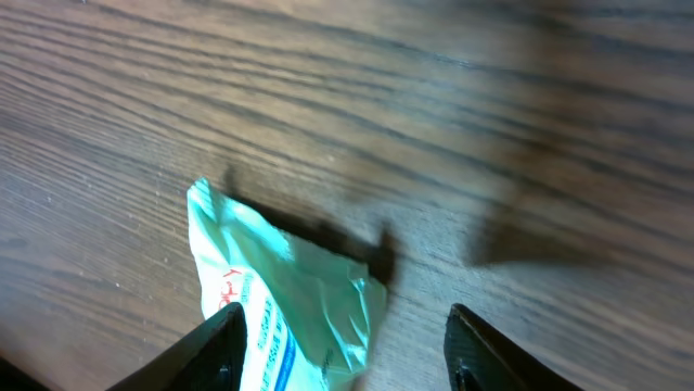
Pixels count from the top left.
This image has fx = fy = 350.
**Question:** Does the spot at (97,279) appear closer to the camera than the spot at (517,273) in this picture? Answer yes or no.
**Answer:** No

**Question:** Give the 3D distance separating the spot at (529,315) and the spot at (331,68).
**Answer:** 94 millimetres

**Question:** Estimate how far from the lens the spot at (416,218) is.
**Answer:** 108 millimetres

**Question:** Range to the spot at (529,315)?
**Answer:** 106 millimetres

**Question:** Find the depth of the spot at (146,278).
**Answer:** 184 millimetres

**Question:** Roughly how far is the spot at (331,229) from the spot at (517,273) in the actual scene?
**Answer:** 60 millimetres

